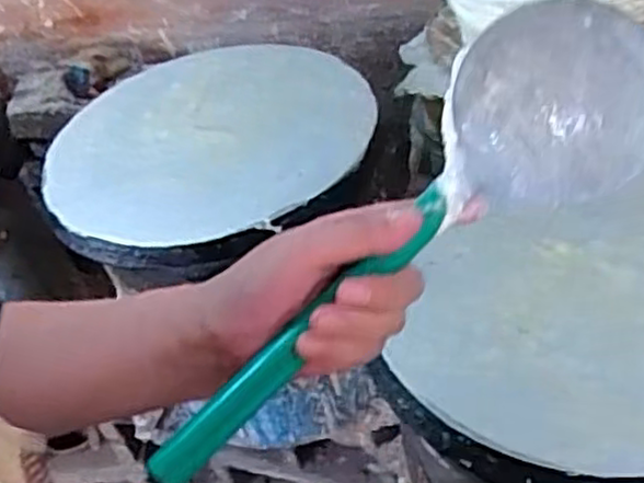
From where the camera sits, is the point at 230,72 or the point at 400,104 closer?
the point at 230,72

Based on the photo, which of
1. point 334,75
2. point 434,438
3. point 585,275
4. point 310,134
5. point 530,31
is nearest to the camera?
point 530,31

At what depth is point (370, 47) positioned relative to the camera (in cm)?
150.9

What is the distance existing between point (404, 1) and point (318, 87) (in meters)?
0.575

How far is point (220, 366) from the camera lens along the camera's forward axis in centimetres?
37.9

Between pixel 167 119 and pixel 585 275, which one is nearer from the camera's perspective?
pixel 585 275

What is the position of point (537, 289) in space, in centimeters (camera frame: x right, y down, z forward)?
(17.8, 4.0, 61.4)

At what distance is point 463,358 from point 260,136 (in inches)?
15.81

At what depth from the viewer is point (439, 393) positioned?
56.8 cm

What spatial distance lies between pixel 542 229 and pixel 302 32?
0.942 m

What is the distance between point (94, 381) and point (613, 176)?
0.924ft

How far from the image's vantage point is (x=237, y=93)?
38.19 inches

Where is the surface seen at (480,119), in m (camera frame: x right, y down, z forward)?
(0.080, -0.061, 0.379)

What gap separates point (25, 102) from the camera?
4.359 ft

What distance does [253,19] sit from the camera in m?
1.461

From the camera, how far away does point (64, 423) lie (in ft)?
1.329

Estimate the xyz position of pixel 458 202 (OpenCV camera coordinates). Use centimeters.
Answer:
(6.7, -1.9, 36.7)

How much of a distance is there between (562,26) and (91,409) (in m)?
0.299

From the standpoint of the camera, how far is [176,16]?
1440 millimetres

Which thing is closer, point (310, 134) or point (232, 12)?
point (310, 134)

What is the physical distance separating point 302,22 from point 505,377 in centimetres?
105.4

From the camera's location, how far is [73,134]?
3.175 ft

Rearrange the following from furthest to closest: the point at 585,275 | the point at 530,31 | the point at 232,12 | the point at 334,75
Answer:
the point at 232,12 → the point at 334,75 → the point at 585,275 → the point at 530,31
